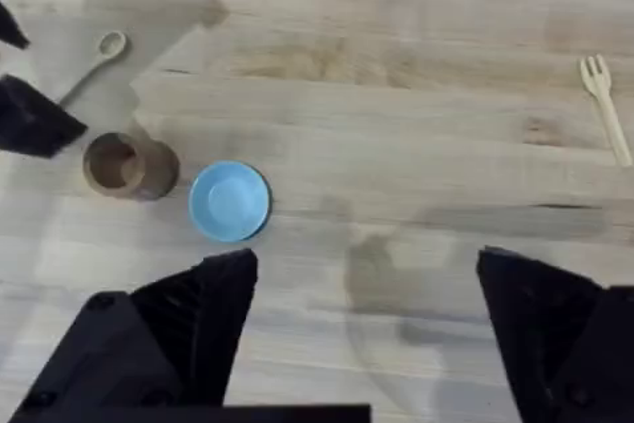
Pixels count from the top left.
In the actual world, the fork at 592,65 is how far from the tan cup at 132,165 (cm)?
45.8 cm.
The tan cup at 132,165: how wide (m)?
0.053 m.
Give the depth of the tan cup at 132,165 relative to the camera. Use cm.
47.1 cm.
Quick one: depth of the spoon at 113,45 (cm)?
49.3 cm.
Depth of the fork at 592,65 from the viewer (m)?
0.474 m.
